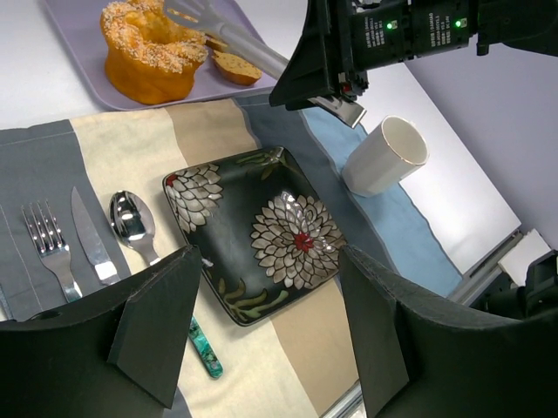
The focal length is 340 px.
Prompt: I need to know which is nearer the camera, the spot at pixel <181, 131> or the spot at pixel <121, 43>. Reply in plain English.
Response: The spot at pixel <121, 43> is the nearer one.

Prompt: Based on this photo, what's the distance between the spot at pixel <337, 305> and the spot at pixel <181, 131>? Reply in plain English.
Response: I'd say 0.294 meters.

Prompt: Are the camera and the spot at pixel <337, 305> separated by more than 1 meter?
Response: No

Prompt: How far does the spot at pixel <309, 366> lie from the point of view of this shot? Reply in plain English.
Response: Depth: 0.374 meters.

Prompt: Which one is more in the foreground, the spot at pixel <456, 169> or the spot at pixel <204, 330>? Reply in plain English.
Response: I'd say the spot at pixel <204, 330>.

